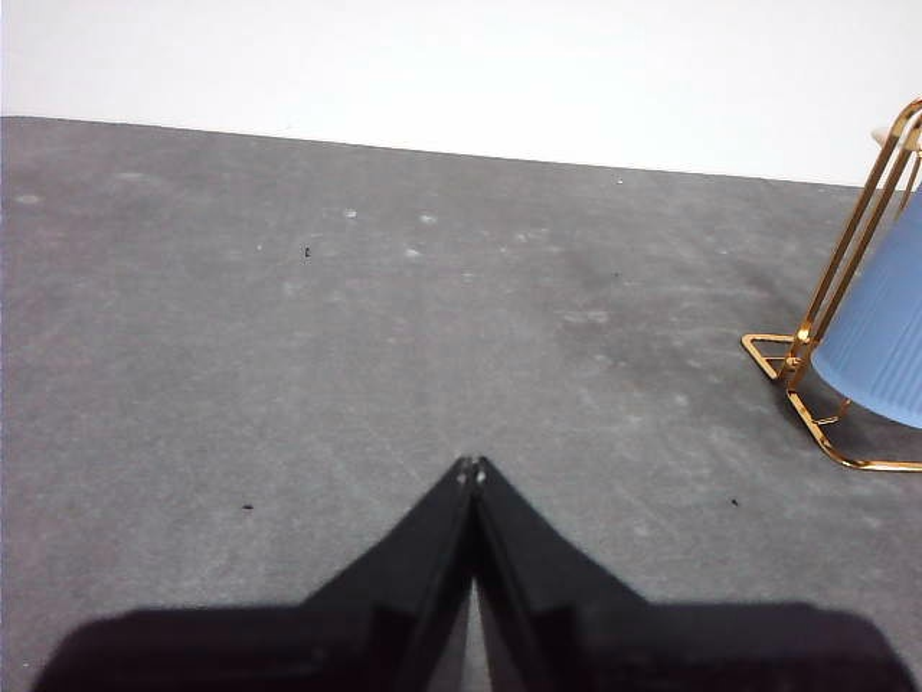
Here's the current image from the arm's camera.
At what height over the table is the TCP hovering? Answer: about 11.8 cm
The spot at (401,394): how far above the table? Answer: about 0.0 cm
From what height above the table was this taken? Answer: about 21.2 cm
